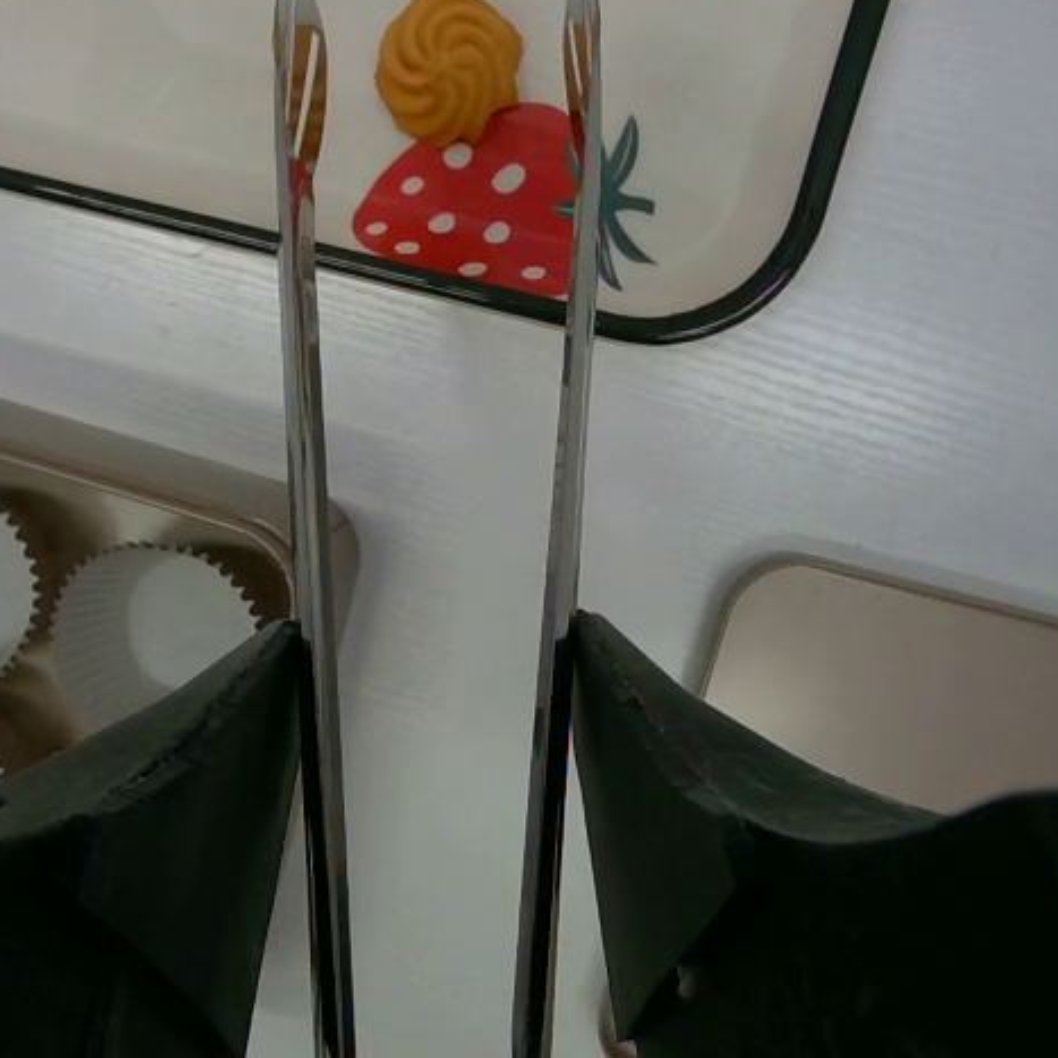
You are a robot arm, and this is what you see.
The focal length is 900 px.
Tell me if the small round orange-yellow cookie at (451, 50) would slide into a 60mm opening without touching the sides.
Yes.
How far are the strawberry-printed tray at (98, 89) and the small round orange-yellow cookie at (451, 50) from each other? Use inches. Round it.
About 4in.
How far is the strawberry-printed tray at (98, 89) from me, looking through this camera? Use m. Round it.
Somewhere near 0.27m.
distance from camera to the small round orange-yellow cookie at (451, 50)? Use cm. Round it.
25cm or so.
